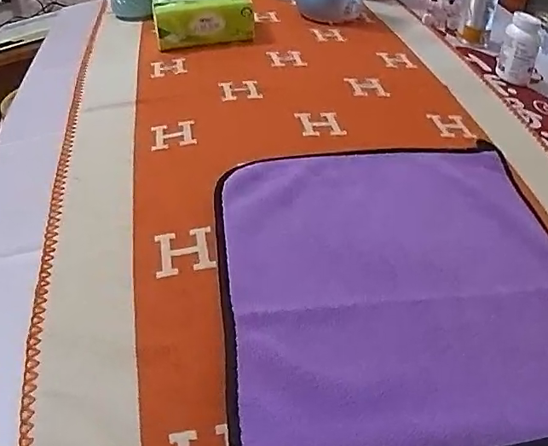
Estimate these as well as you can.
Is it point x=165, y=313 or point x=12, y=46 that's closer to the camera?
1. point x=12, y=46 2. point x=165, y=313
2
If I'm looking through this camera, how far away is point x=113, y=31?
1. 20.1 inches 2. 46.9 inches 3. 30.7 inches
3
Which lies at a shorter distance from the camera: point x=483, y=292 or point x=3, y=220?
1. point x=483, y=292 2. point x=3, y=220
1
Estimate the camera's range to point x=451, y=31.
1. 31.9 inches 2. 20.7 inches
1
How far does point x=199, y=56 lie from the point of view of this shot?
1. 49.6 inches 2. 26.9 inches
2
